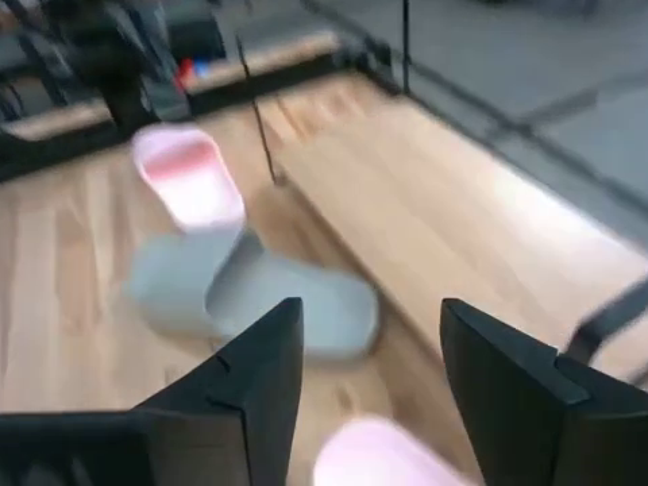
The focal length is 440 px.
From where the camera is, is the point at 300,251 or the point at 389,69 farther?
the point at 389,69

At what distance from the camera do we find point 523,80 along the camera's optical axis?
7.929 feet

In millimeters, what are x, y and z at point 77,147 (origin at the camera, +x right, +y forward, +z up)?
(-358, 650, 139)

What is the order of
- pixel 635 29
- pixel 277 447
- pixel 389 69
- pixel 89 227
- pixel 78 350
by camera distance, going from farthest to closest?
pixel 635 29
pixel 389 69
pixel 89 227
pixel 78 350
pixel 277 447

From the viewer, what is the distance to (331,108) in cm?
66.8

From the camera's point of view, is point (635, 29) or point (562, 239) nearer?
point (562, 239)

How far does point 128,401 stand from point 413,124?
417 mm

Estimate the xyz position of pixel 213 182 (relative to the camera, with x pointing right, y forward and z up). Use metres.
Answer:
(-0.132, 0.535, 0.072)

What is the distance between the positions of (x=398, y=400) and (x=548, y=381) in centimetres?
29.0

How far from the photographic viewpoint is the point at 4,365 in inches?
16.20

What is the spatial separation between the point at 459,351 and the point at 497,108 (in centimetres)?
244.0

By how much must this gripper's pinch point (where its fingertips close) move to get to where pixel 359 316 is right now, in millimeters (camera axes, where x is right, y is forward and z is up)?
(15, 257, -43)

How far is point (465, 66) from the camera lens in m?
2.617

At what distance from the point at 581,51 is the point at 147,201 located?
2.843 m

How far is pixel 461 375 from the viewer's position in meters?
0.092

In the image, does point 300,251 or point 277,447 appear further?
point 300,251

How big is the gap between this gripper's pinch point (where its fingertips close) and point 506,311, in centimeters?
25.5

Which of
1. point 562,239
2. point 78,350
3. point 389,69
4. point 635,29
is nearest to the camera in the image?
point 562,239

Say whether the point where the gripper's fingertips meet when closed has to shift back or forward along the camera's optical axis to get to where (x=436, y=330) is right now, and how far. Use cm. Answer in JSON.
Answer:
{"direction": "forward", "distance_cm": 21.7}

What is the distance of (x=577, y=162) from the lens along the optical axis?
187.9cm

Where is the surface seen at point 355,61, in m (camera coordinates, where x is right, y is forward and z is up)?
(0.053, 0.733, 0.303)

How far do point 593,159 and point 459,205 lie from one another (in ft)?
5.996

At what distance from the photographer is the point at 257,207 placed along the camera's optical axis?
524 mm

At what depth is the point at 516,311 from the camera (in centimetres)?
32.8

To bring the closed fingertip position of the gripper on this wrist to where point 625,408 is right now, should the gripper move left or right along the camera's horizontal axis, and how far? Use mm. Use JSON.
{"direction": "right", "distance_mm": 25}

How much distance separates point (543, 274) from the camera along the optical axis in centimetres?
34.8

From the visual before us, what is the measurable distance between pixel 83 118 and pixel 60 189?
0.580ft
